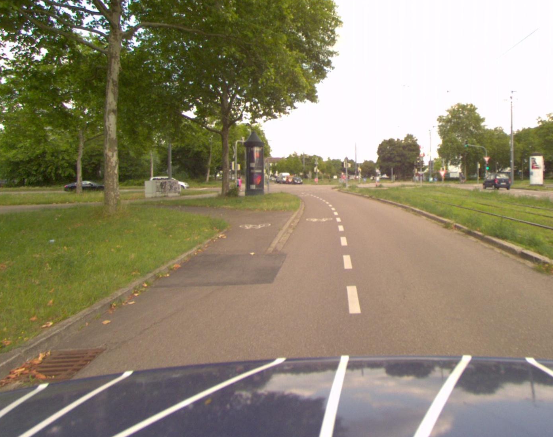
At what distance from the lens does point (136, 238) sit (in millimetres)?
9233

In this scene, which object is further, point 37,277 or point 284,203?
point 284,203

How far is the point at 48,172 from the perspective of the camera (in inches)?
2227

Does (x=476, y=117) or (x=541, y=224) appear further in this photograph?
(x=476, y=117)

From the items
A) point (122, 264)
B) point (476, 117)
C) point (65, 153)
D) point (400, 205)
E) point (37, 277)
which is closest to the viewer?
point (37, 277)

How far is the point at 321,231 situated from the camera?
10587 millimetres

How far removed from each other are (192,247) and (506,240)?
6.63m

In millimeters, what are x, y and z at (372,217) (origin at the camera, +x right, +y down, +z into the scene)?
(3628, -15, 13034)

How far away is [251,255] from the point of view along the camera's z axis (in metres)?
7.98

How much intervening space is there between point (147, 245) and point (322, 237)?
4.06m

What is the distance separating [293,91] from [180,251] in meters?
9.59

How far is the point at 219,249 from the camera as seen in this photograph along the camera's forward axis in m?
8.70

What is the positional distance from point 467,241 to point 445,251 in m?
1.23

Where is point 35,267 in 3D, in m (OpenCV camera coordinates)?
(-3.75, 0.72, 6.83)

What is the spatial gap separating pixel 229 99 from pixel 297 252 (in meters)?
17.4

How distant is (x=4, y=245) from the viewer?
8.40 meters

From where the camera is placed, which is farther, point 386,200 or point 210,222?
point 386,200

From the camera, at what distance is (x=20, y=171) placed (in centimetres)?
5596

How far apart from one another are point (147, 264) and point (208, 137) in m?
56.9

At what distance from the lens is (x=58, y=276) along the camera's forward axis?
20.2 feet

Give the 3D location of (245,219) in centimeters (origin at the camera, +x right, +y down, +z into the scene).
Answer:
(-97, -1, 1359)

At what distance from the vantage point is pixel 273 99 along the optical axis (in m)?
19.8

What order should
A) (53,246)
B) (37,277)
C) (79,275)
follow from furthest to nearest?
1. (53,246)
2. (37,277)
3. (79,275)
